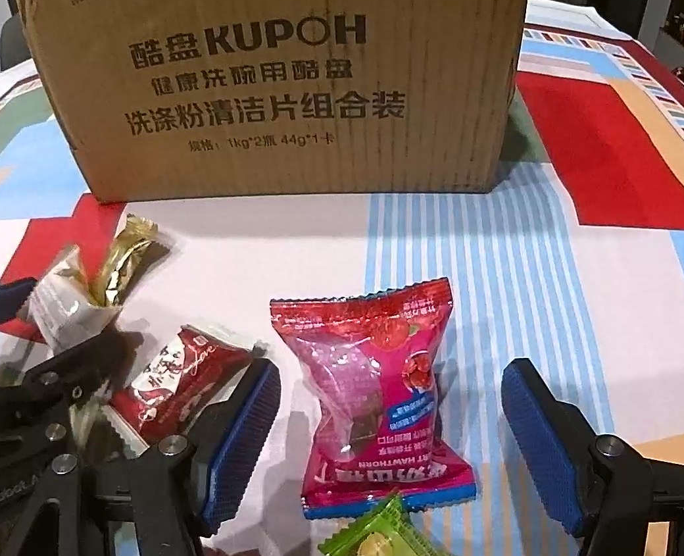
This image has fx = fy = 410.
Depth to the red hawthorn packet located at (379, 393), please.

114 mm

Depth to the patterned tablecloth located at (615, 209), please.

186 mm

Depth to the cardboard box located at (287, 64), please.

146 mm

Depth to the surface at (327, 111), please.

164 mm

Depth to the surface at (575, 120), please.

242 mm

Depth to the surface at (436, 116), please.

161 mm

